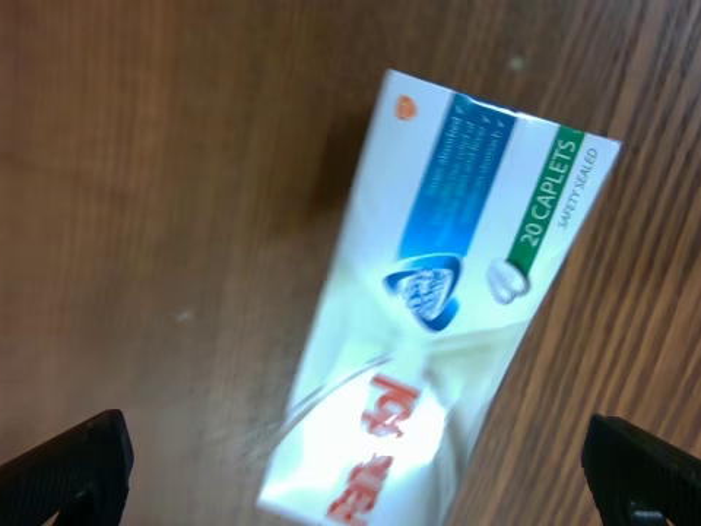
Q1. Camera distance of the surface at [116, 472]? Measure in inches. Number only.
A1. 3.6

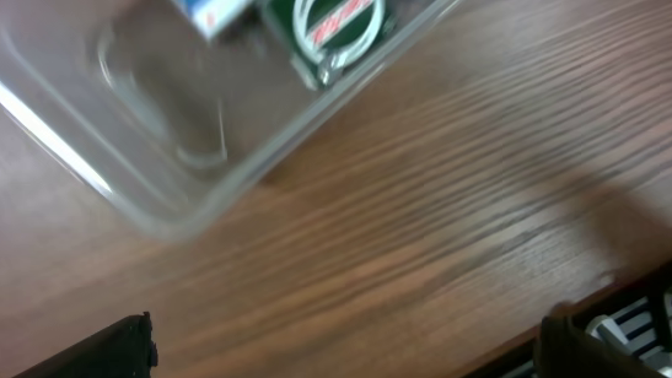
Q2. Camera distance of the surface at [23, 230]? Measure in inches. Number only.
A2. 9.8

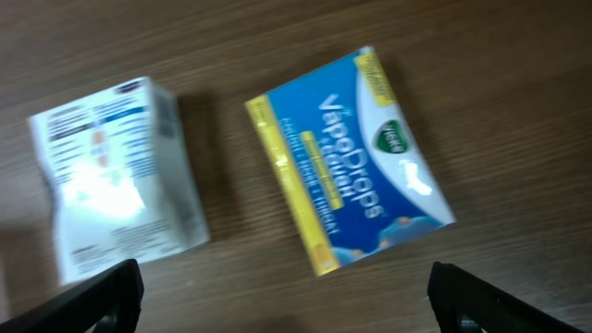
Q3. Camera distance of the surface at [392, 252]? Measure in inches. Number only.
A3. 7.5

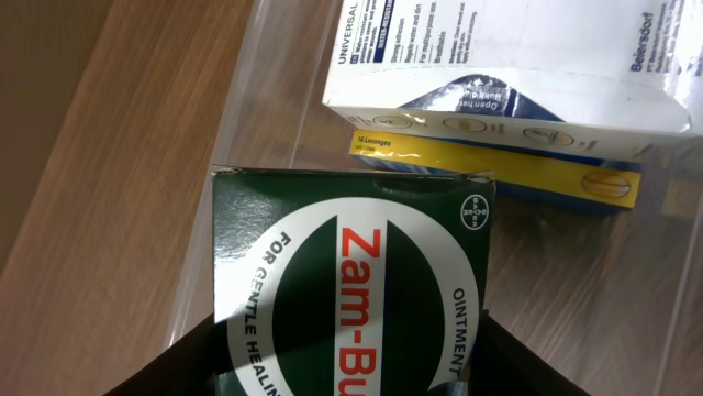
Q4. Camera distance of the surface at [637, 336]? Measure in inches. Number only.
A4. 5.4

